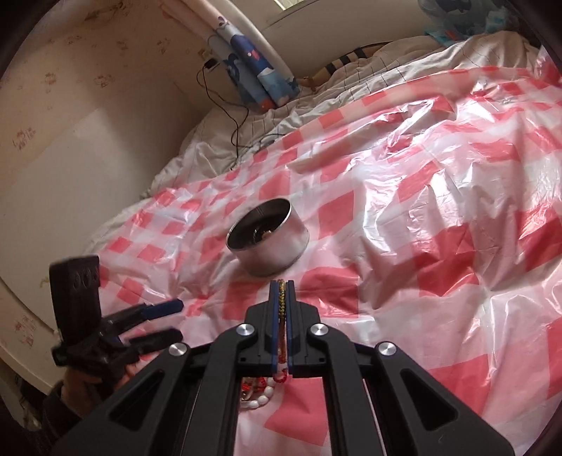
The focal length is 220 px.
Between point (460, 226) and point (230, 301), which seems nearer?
point (460, 226)

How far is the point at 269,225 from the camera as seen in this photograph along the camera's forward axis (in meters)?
0.312

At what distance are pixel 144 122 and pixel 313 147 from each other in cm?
93.4

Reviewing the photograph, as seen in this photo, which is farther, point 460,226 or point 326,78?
point 326,78

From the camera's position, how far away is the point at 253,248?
0.240m

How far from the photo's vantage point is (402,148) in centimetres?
27.3

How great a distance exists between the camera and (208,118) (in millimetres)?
802

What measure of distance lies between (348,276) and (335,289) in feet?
0.054

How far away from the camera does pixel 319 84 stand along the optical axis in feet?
2.334

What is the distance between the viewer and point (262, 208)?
315 mm

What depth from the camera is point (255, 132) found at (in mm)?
752

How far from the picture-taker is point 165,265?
1.416ft

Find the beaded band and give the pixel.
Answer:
(281, 316)

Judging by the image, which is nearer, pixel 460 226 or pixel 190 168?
pixel 460 226

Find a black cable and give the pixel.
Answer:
(239,116)

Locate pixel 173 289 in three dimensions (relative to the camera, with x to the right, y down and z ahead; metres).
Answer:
(-0.221, 0.110, 0.390)

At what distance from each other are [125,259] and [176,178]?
0.378 meters

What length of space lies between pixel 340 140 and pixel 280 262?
0.247m

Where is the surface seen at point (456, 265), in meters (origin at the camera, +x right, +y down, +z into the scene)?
(0.130, 0.022, 0.121)
